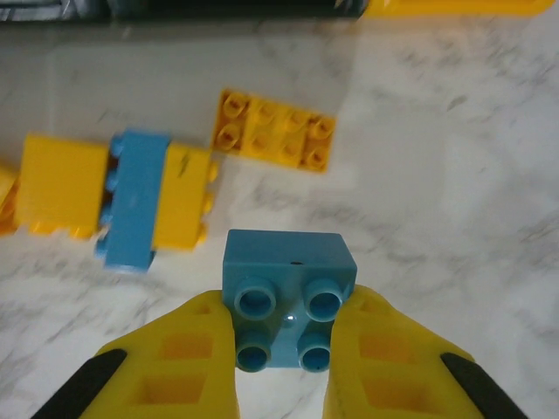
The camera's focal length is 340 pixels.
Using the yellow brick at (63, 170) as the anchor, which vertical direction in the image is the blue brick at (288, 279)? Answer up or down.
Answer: Down.
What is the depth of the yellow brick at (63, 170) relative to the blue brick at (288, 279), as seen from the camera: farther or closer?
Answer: Farther.
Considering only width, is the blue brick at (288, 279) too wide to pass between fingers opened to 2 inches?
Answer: No.
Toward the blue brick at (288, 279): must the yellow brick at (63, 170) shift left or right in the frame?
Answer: Right.
